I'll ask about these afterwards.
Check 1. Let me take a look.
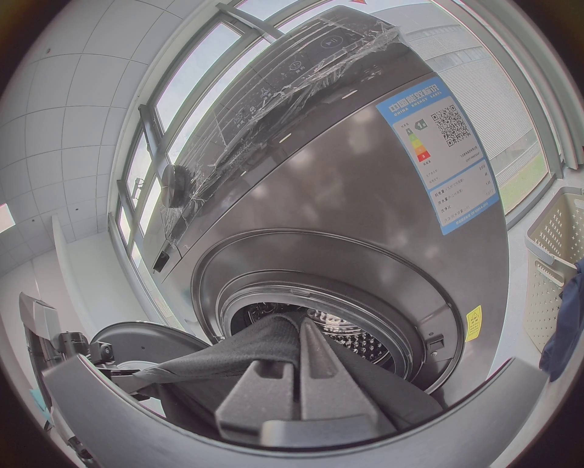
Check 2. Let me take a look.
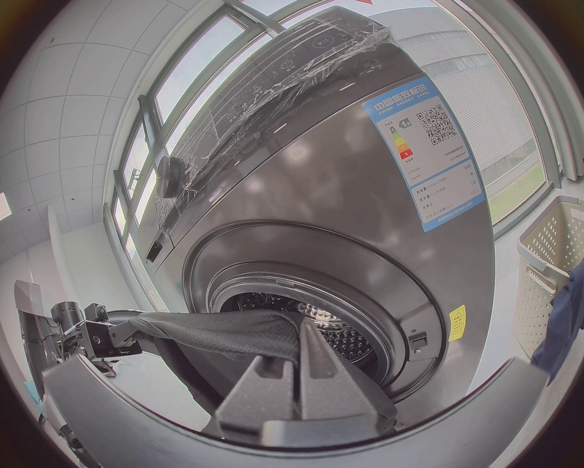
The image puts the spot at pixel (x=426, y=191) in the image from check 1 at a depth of 3.6 inches.
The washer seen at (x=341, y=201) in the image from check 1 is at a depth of 4.7 inches.
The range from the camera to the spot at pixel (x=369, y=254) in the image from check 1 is 5.0 inches.
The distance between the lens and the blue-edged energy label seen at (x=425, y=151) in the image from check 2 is 3.4 inches.
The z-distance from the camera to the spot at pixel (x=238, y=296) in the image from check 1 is 8.2 inches.
